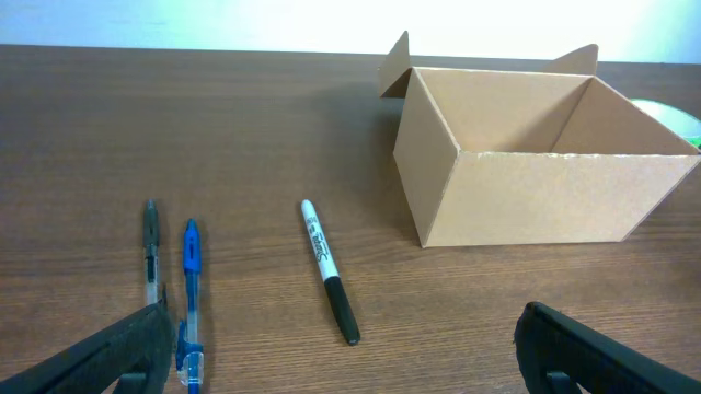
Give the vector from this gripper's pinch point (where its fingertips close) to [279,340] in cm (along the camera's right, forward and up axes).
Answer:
(-4.6, 13.6, -5.9)

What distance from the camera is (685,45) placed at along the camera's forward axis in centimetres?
67.1

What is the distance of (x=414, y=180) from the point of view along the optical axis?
0.32 m

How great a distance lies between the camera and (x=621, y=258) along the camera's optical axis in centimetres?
31.1

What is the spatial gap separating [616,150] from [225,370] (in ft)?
1.20

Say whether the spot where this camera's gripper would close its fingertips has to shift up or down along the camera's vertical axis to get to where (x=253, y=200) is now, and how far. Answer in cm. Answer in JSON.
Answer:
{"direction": "up", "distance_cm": 3.1}

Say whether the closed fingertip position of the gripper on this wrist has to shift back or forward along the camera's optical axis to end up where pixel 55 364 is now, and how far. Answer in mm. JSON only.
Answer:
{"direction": "back", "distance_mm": 33}

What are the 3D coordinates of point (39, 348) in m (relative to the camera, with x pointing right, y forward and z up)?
(-0.190, 0.214, -0.092)

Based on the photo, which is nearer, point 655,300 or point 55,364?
point 55,364

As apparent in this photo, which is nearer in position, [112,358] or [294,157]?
[112,358]

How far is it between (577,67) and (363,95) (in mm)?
251

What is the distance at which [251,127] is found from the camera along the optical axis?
406 mm

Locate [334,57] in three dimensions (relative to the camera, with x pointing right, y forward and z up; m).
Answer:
(-0.027, 0.569, 0.225)

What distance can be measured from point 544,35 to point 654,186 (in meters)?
0.46

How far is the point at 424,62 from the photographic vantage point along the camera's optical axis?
58.7 centimetres

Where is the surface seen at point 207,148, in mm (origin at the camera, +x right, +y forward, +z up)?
(-151, 372, 52)

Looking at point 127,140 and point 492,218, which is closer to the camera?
point 492,218

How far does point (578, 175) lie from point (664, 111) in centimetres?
30.0

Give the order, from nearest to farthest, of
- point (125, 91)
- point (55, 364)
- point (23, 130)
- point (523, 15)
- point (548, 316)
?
1. point (55, 364)
2. point (548, 316)
3. point (23, 130)
4. point (125, 91)
5. point (523, 15)

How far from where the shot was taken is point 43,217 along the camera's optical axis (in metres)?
0.29

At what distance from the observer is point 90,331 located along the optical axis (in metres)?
0.22

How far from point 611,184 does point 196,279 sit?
1.030ft

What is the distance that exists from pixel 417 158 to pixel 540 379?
0.24 m

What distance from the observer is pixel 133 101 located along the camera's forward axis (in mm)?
425

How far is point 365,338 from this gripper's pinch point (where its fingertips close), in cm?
15.5

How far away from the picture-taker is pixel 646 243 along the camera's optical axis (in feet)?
1.07

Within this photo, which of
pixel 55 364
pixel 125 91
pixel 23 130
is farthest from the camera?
pixel 125 91
